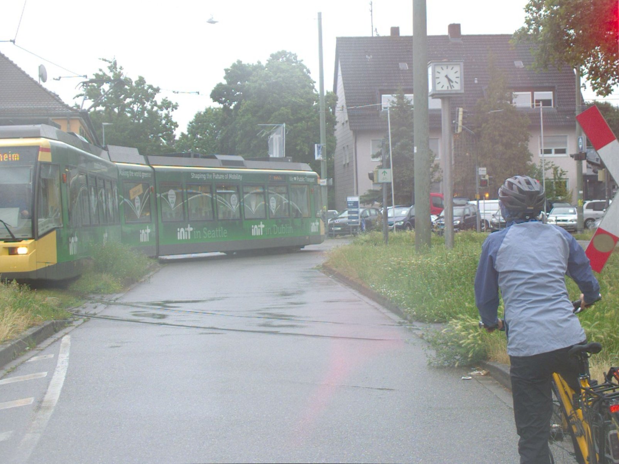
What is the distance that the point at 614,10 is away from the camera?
3350cm

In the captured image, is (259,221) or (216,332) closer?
(216,332)

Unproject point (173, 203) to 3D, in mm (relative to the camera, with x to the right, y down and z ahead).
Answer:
(-4133, -860, 40315)

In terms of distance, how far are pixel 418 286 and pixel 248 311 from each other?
260 centimetres

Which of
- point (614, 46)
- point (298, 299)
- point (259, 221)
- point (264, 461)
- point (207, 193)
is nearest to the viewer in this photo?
point (264, 461)

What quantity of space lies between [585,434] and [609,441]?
199 millimetres

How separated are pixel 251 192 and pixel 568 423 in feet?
125

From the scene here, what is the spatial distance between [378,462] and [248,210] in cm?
3661

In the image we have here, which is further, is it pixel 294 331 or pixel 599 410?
pixel 294 331

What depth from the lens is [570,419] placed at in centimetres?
612

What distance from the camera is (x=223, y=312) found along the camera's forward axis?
64.7 ft

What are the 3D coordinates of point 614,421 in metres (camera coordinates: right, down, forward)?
(1.23, 0.76, 5.38)

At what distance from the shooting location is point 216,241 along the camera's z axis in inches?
1669

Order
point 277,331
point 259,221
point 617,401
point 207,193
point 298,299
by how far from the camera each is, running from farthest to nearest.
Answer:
point 259,221 → point 207,193 → point 298,299 → point 277,331 → point 617,401

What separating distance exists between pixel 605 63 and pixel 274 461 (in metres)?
30.8

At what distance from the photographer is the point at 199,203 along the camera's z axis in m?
41.5

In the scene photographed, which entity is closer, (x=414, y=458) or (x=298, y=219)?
(x=414, y=458)

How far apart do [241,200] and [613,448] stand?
38.5m

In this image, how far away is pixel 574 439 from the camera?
6.53 metres

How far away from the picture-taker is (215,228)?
139 feet

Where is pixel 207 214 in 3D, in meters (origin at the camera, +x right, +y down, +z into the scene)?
(-3.24, -0.54, 41.96)

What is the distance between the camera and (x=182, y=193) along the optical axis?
40662 millimetres

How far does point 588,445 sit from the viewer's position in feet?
19.0
